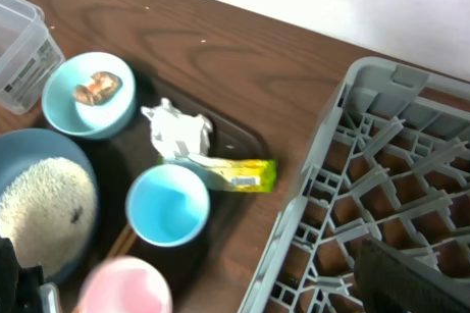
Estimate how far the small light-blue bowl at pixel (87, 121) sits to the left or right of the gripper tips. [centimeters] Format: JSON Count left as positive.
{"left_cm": 14.1}

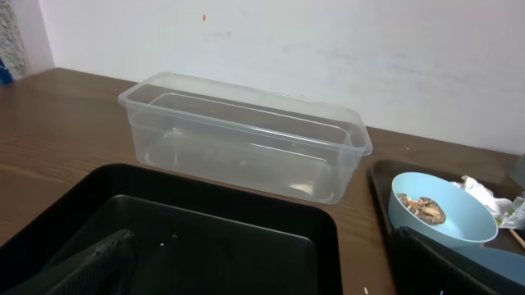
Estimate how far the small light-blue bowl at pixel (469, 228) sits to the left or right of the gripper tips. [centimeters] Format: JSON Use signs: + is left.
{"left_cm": -25.5}

